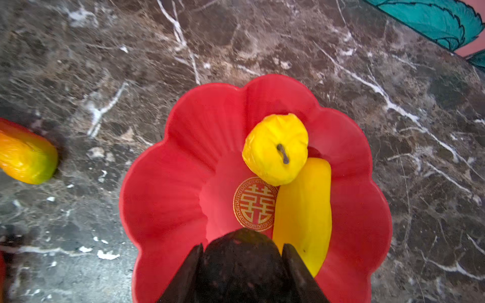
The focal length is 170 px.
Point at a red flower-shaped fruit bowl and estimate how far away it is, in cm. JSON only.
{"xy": [184, 179], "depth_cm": 18.1}
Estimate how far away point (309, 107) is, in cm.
18.6
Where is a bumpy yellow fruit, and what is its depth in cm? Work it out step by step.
Pixel: (275, 152)
Opposite edges: (253, 128), (303, 165)
Apparent size = √((303 − 253)² + (165 − 128)²) = 62 px
True size ≈ 5.6 cm
Distance from the camera = focal length × true size / apparent size = 170 × 5.6 / 62 = 15.4 cm
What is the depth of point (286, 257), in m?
0.073
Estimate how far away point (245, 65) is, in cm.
23.1
